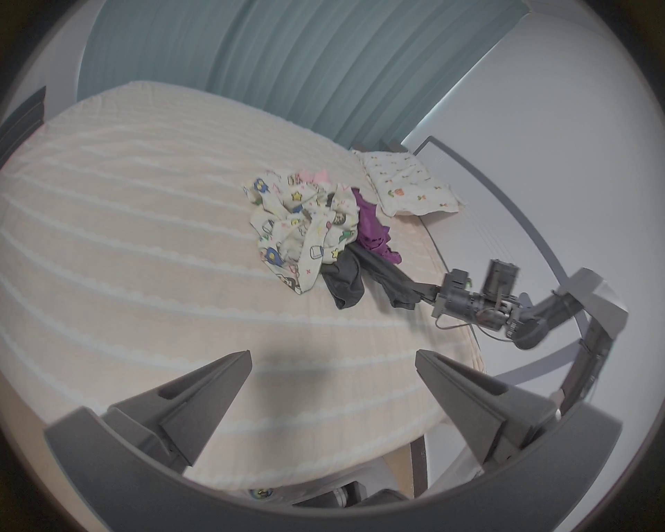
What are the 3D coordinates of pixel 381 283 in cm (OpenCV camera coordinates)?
(10.7, 3.8, 38.1)

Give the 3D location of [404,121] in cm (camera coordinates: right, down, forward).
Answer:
(62.4, -123.9, 122.0)

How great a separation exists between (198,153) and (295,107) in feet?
3.770

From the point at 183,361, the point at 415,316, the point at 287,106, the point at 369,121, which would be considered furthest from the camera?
the point at 369,121

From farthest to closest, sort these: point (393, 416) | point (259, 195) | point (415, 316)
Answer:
1. point (415, 316)
2. point (259, 195)
3. point (393, 416)

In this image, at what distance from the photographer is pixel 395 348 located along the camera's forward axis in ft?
1.206

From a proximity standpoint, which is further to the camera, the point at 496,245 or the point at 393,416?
the point at 496,245

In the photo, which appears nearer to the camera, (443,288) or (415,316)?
(443,288)

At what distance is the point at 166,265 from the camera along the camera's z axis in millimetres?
215

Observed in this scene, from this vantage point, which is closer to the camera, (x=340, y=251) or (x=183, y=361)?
(x=183, y=361)

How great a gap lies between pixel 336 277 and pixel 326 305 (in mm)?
62

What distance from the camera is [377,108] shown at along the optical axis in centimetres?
112.9

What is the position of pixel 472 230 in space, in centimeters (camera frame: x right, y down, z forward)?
(65.8, -16.6, 70.1)

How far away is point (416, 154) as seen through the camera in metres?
1.109

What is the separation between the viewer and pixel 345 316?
1.147ft

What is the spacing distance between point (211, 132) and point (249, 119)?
0.318 meters

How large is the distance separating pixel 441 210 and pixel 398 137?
1.045 m

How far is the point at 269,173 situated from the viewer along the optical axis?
1.243 feet

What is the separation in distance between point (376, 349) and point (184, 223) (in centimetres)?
44.1

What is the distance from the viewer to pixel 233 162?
1.381 feet

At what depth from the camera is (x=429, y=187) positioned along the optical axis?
79.6 centimetres

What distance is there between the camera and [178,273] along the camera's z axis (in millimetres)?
222

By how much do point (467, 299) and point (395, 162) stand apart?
1.032 m
